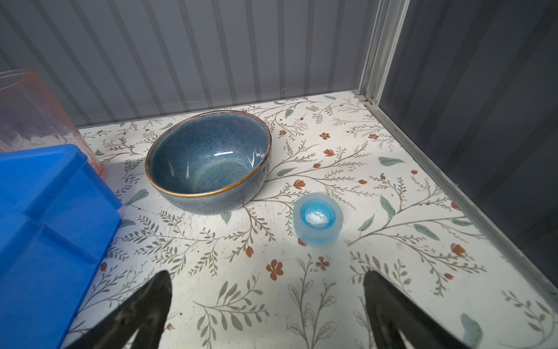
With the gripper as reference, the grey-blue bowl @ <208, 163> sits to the left.
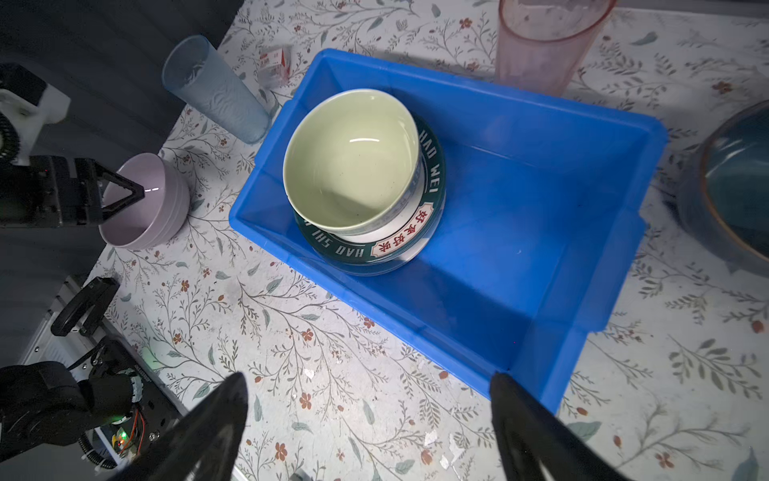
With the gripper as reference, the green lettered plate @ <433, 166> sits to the right.
